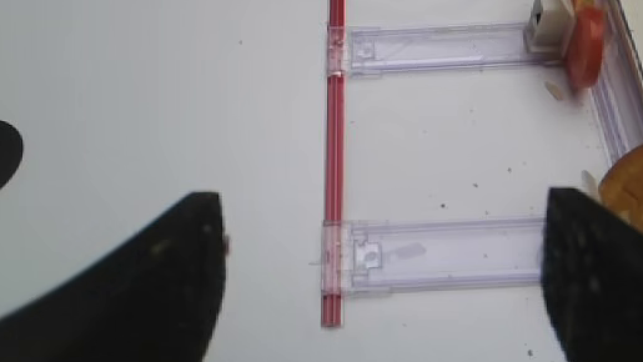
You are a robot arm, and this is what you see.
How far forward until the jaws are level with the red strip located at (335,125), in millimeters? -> around 221 millimeters
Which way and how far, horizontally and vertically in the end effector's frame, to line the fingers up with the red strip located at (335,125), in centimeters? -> 2.5 centimeters to the left / 7.8 centimeters down
